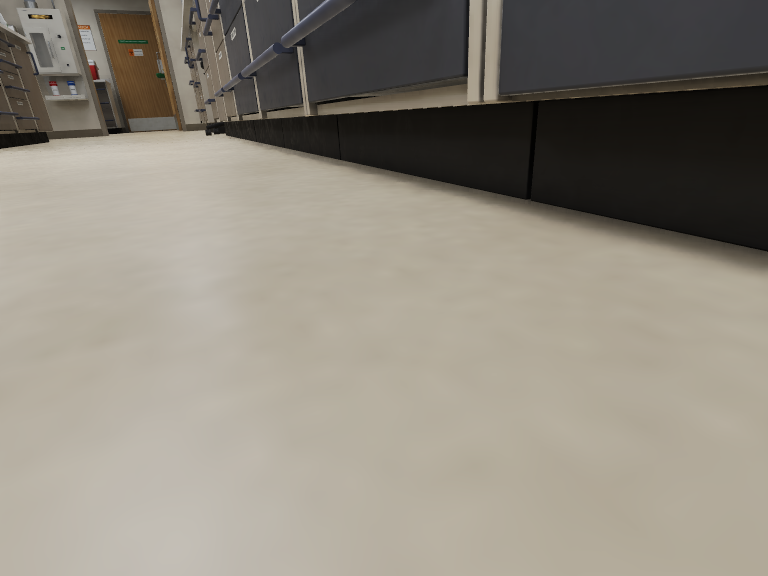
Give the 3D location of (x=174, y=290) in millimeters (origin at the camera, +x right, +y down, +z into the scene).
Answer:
(-131, 2, 262)

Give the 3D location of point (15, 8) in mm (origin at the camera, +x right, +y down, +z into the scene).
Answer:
(-4601, -3490, 5219)

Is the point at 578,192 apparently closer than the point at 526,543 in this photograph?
No

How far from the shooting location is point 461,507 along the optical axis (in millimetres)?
109

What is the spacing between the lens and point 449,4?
402 mm

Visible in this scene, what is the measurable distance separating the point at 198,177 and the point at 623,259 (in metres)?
0.769

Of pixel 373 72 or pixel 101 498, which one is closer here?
pixel 101 498

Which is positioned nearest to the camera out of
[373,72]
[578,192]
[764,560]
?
[764,560]

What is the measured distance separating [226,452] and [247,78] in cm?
153.7

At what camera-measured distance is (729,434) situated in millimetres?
128

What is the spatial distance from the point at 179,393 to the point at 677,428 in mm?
174

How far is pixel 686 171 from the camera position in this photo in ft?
1.003

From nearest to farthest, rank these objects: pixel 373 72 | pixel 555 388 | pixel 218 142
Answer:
pixel 555 388, pixel 373 72, pixel 218 142

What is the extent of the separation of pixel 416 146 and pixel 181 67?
6940 millimetres

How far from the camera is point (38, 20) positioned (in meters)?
5.154

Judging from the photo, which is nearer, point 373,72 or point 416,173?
point 373,72

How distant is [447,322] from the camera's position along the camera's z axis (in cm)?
20.4

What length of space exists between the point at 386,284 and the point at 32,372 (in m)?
0.174

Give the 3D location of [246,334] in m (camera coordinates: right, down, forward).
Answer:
(-0.067, 0.023, 0.203)

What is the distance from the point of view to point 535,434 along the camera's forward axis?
0.432 feet

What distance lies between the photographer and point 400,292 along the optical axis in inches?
9.50

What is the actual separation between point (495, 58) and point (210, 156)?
3.790ft

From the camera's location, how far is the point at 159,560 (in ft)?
0.327
